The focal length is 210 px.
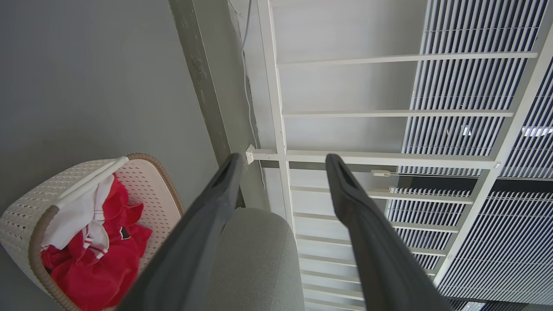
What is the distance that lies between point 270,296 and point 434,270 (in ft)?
3.551

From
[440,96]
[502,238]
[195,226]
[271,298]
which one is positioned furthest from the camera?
[502,238]

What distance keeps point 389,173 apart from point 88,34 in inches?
43.75

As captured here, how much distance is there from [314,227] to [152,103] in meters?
1.097

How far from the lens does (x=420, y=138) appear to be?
0.844 m

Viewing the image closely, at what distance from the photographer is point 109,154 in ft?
1.444

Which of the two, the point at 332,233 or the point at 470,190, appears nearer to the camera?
the point at 470,190

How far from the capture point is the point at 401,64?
0.865 metres

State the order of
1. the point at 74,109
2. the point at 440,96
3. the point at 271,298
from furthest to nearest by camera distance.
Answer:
the point at 440,96, the point at 271,298, the point at 74,109

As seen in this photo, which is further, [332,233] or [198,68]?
[332,233]

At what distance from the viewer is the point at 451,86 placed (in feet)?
2.347

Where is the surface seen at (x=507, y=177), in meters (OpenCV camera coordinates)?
(1.020, 0.126, 0.873)

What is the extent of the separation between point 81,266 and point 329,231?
3.800 feet

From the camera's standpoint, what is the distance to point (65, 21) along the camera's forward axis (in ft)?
1.144

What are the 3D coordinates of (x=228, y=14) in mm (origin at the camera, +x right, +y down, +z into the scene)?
(-175, -503, 778)

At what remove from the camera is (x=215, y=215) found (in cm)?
7.1

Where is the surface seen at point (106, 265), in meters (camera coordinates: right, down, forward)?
(-0.312, 0.216, 0.374)

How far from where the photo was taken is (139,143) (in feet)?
1.680

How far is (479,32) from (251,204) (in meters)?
1.088

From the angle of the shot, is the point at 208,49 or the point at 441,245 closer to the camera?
the point at 208,49

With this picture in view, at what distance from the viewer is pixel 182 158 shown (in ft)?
2.166

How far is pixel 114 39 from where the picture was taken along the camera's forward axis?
43.9 cm

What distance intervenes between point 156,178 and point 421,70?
86.6 centimetres
